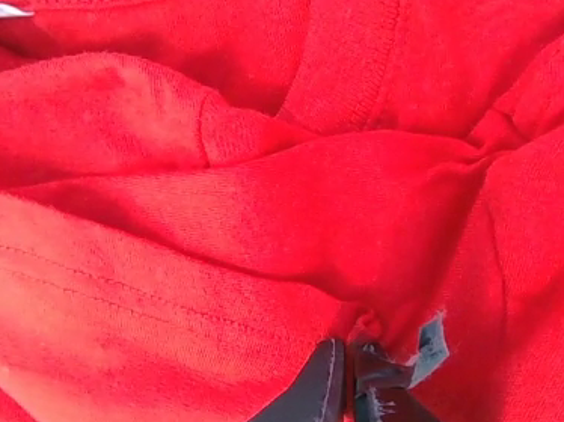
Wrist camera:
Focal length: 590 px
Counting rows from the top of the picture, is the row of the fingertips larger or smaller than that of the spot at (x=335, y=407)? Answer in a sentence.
The row number is smaller for the fingertips.

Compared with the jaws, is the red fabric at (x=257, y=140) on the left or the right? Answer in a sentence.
To reach the red fabric at (x=257, y=140), the hand has to go left.

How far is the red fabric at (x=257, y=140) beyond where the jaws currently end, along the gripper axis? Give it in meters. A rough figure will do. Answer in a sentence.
Along where the gripper points, the separation between its tips and the red fabric at (x=257, y=140) is 0.03 m.

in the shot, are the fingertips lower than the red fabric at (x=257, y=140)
Yes.

